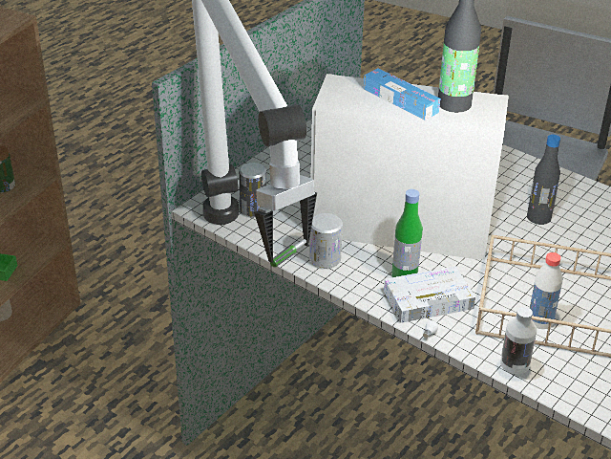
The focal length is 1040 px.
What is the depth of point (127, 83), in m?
4.77
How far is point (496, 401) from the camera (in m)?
3.24
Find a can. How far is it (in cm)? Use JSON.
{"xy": [326, 241], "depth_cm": 234.2}
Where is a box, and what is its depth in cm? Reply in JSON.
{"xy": [429, 294], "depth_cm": 227.6}
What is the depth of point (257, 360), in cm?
322.4
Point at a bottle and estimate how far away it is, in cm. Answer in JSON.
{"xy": [545, 184], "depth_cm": 246.9}
